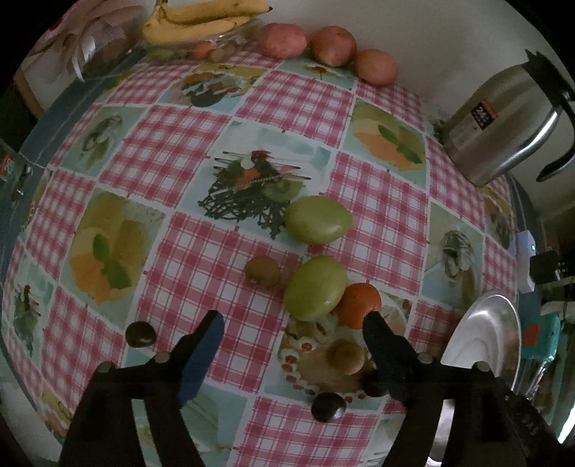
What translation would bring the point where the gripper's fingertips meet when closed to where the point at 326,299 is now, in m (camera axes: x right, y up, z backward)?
(0.024, 0.003, -0.017)

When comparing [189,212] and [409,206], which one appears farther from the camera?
[409,206]

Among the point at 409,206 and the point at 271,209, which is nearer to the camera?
the point at 271,209

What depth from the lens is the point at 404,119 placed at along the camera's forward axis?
0.255 m

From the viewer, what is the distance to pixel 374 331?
0.093 metres

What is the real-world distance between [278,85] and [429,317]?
33.3 centimetres

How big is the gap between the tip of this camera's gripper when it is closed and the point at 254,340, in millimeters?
57

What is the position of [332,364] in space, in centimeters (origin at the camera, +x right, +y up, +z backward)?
(3.5, -9.5, -16.9)

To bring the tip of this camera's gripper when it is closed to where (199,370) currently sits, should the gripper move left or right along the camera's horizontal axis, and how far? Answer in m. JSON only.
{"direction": "left", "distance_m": 0.037}

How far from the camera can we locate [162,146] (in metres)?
0.191

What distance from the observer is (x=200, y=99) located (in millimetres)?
210

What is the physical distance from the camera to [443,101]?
0.910 feet

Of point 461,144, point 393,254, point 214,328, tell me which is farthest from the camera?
point 461,144

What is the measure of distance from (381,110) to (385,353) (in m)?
0.313

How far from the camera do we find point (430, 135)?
261 millimetres

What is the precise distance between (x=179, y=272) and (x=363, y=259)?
16.3cm

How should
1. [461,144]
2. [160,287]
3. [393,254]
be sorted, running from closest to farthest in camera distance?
[160,287], [393,254], [461,144]

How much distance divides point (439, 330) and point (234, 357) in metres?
0.210

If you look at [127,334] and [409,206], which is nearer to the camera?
[127,334]

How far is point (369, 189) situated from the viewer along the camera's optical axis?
0.212 metres

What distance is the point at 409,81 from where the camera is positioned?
0.891 ft

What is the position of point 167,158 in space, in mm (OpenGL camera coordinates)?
(-128, 98, -188)

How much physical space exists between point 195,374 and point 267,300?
0.345ft

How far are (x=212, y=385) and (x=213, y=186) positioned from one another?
17.5 centimetres

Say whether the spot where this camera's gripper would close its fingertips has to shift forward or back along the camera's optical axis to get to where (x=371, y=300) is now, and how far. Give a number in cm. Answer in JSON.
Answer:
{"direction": "forward", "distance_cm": 2.5}

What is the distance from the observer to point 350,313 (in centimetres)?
15.6

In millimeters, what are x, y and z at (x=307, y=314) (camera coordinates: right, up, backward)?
(11, -42, -149)
